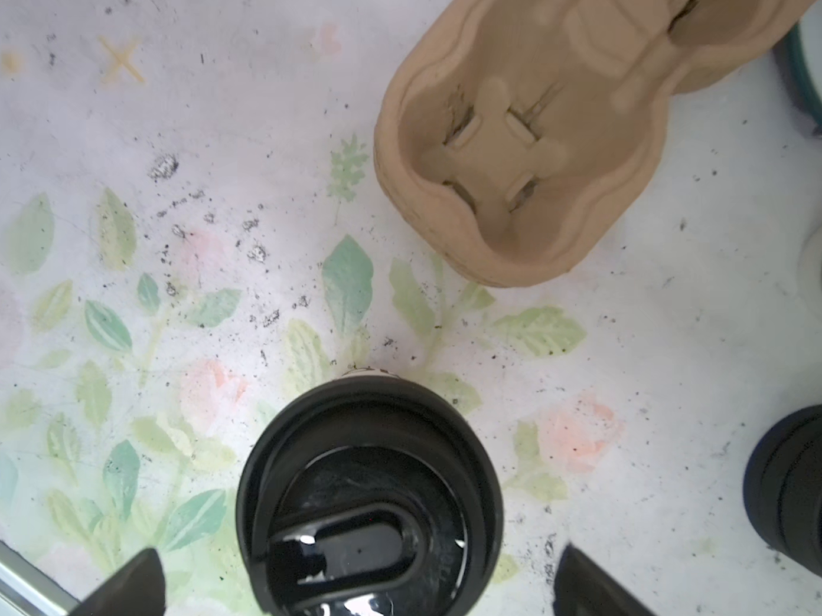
**Question:** If a scanner read this picture from top to bottom, which of the brown pulp cup carrier or the black lid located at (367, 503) would get scanned first?
(A) the black lid
(B) the brown pulp cup carrier
**Answer:** B

**Question:** Scanning the photo from top to bottom, which of the brown pulp cup carrier or the black lid would you reach last?
(A) the black lid
(B) the brown pulp cup carrier
**Answer:** A

**Question:** If the brown pulp cup carrier slid straight toward the gripper, which way would it move across this image, left or right?
(A) left
(B) right
**Answer:** A

**Question:** Relative to the gripper in the camera image, which side does the brown pulp cup carrier occupy, right or left?
(A) left
(B) right
**Answer:** B

**Question:** Suppose the brown pulp cup carrier and the black lid were aligned directly in front of the lens, one behind the other. Which would hide the other, the brown pulp cup carrier or the black lid?
(A) the brown pulp cup carrier
(B) the black lid
**Answer:** B

